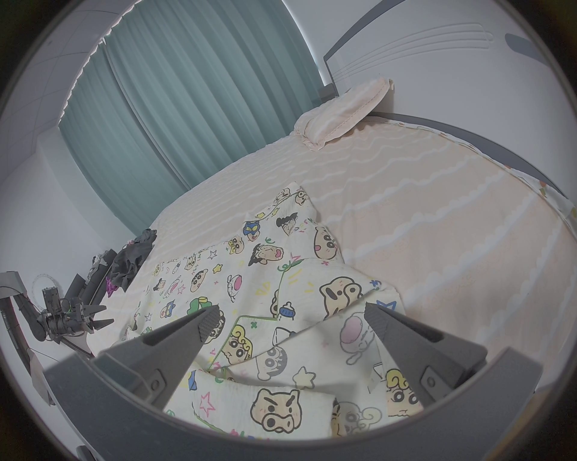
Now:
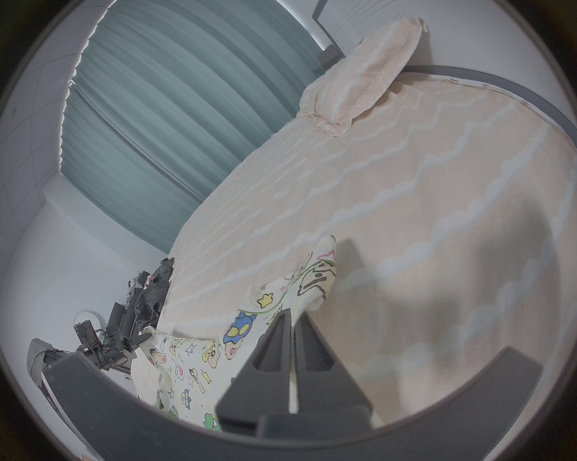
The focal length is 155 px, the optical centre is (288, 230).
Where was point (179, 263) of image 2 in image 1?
[165, 230]
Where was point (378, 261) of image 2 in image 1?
[320, 195]
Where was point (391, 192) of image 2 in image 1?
[332, 174]
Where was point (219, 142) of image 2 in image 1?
[218, 139]
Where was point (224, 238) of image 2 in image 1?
[222, 204]
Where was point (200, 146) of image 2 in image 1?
[200, 139]
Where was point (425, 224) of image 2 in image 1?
[343, 183]
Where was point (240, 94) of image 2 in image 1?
[247, 104]
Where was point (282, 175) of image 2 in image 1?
[273, 169]
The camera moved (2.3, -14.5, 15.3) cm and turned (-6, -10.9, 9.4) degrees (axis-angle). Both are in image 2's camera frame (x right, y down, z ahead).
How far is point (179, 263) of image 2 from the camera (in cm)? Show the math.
In image 1: (165, 230)
Lens distortion: too large to triangulate
Estimated depth ≈ 67.1 cm
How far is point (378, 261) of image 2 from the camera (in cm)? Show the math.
In image 1: (320, 195)
Lens distortion: too large to triangulate
Estimated depth ≈ 13.0 cm
